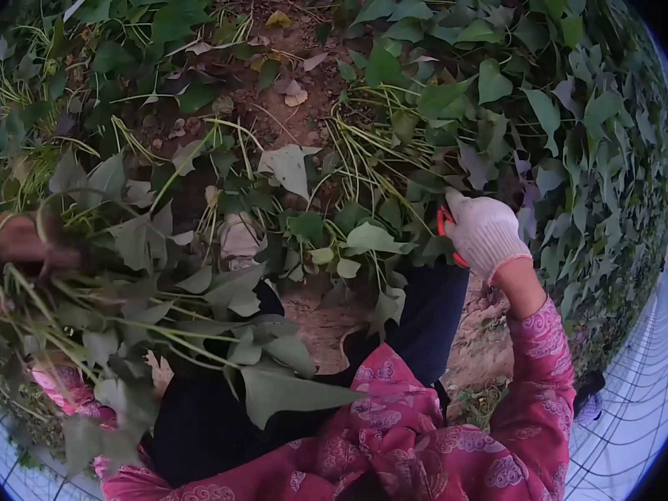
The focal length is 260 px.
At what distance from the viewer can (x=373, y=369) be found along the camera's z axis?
14.62 inches

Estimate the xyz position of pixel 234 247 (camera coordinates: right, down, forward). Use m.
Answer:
(-0.167, -0.004, 0.411)

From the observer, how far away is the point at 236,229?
15.85 inches

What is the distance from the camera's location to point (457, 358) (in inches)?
31.29

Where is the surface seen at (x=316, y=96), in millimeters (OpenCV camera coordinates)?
(-22, -230, 333)

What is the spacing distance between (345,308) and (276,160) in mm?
422

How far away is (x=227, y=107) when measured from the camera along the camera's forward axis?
0.852 ft

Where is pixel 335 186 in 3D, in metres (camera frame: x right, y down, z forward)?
(0.002, -0.103, 0.406)

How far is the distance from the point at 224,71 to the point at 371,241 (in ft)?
0.932

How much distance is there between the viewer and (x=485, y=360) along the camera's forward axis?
2.732 feet

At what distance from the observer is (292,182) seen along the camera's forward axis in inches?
10.87

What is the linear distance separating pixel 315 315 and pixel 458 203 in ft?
1.453

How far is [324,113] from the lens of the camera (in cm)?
35.0

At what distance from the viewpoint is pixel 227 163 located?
0.865 ft

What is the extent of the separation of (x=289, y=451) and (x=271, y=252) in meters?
0.286

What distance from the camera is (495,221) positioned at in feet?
0.795
